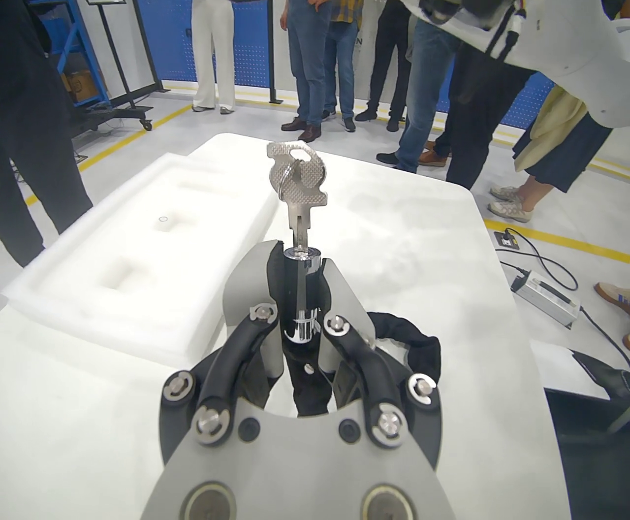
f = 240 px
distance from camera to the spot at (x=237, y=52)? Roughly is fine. It's roughly 2.56 m from the lens.
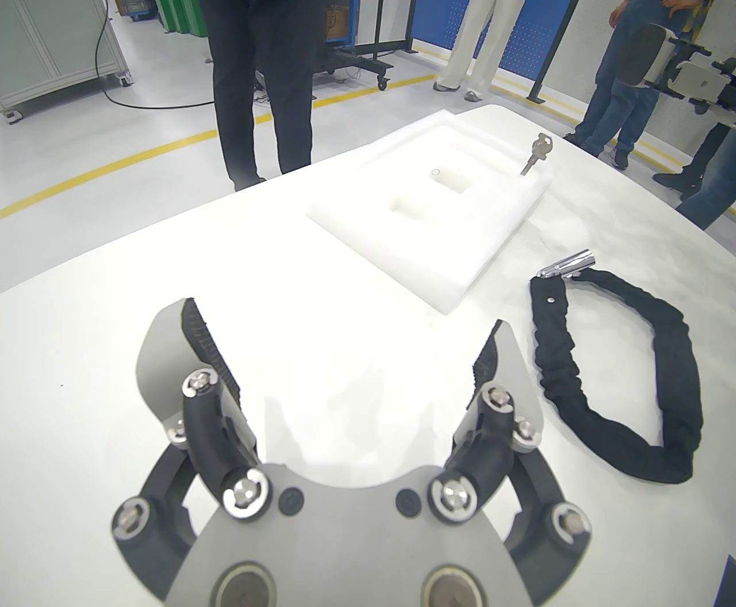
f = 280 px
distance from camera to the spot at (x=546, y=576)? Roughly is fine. It's roughly 0.05 m from the lens.
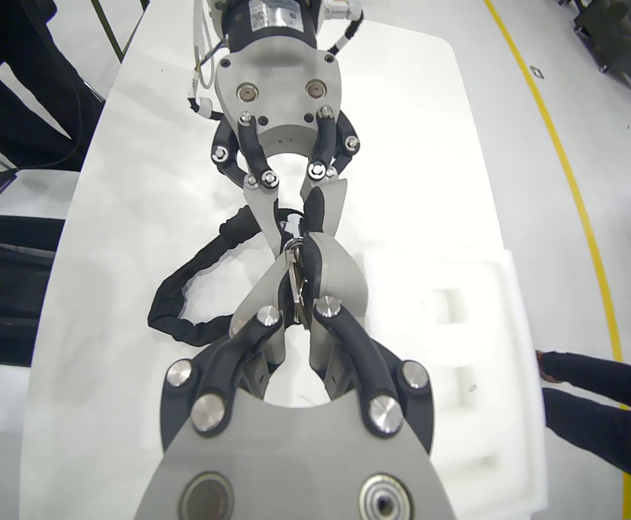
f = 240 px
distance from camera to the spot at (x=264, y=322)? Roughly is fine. It's roughly 0.09 m from the lens.
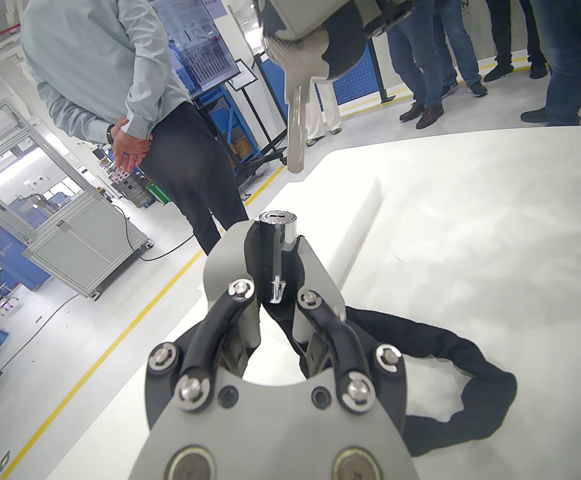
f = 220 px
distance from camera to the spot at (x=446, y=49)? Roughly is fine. It's roughly 1.63 m from the lens.
